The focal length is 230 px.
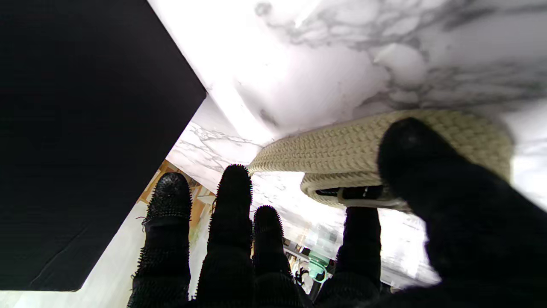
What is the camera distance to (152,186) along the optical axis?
757mm

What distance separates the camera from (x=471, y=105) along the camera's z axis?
0.284ft

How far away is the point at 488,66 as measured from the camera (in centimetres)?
7.5

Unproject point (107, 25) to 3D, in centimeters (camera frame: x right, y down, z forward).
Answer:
(-7.2, -5.9, 10.4)

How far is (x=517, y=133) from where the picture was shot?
0.09 m

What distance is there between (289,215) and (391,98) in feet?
1.39

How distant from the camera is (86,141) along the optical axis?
4.38 inches

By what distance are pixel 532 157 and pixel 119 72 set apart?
19.3 cm

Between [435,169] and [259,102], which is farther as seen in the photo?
[259,102]

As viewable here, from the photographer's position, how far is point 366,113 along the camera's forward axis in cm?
11.6

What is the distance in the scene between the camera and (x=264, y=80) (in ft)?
0.43

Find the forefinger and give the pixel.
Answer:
[363,223]

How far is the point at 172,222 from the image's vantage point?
104 millimetres

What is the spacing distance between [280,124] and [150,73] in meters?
0.09

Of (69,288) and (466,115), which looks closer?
(466,115)

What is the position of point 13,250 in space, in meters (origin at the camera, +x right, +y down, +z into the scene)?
(-0.109, 0.040, 0.098)

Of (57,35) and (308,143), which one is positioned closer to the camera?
(57,35)

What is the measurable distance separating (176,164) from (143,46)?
45.3cm
